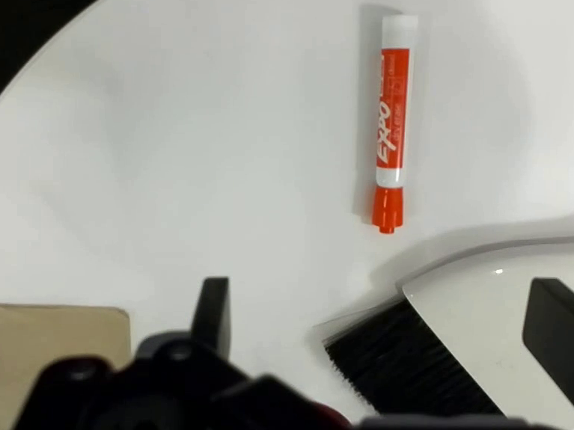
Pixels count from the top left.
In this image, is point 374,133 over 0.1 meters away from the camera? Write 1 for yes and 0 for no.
1
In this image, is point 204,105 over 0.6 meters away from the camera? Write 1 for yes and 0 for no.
0
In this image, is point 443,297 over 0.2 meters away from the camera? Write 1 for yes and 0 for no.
1
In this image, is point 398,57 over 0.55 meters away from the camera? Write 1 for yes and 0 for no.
0
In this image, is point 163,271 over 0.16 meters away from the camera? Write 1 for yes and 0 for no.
1
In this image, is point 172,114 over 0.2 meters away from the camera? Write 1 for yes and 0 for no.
1
